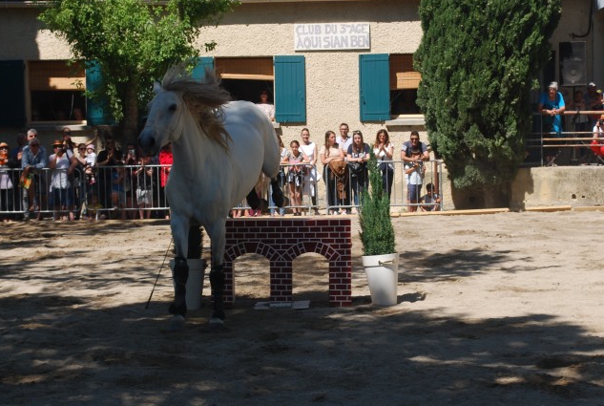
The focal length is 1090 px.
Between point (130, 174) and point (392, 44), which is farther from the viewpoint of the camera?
point (392, 44)

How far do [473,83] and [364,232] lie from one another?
10613 millimetres

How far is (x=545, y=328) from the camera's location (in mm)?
9298

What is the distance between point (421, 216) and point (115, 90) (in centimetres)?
649

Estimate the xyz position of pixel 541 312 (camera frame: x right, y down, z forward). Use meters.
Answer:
(2.20, 1.01, 10.07)

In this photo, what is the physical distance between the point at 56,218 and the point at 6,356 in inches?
463

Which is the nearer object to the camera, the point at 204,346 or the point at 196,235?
the point at 204,346

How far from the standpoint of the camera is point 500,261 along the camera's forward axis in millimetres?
14030

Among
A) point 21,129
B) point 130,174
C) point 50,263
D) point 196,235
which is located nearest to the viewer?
point 196,235

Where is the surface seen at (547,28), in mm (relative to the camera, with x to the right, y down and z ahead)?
(4786, -3409, 21270)

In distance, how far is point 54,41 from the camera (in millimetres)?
23794

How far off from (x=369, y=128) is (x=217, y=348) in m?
15.4

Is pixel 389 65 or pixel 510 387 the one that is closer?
pixel 510 387

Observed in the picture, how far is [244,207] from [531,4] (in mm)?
6819

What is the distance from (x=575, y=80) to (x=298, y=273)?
11.8 metres

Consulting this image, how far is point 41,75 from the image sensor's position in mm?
24125

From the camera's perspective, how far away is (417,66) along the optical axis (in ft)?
72.1

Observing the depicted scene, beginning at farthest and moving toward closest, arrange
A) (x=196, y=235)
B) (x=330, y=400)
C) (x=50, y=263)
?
(x=50, y=263), (x=196, y=235), (x=330, y=400)

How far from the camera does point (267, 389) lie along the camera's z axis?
24.3 ft

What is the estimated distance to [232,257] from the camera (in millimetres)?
10731

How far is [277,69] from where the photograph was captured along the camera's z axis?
23723 millimetres

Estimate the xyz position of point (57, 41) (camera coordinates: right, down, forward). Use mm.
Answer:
(-5374, -3548, 23780)

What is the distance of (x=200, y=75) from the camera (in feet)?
77.5
